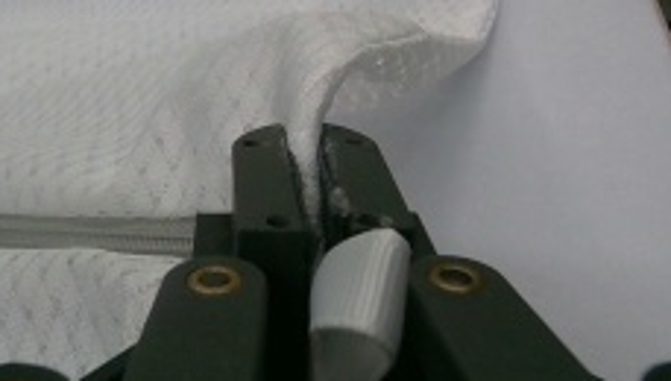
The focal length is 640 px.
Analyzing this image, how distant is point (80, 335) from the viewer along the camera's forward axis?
0.534ft

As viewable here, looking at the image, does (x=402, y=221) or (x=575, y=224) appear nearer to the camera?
(x=402, y=221)

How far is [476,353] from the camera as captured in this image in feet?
0.21

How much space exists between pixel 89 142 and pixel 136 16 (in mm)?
100

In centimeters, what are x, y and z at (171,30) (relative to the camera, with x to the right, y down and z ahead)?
(-7.3, -7.1, 27.5)

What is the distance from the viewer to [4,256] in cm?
18.3

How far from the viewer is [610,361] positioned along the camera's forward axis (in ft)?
0.51

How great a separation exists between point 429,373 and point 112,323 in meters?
0.12

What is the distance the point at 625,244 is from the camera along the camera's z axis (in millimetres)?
179

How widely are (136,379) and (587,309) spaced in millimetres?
136

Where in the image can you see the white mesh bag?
[83,104]

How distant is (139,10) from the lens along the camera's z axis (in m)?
0.29

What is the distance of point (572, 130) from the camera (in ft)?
0.69

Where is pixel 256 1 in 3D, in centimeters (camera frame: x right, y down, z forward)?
(-3.6, -8.6, 28.4)

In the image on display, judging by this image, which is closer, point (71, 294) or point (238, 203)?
point (238, 203)

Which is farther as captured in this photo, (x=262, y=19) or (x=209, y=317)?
(x=262, y=19)

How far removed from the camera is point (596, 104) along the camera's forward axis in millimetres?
219

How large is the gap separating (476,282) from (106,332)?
0.12 metres
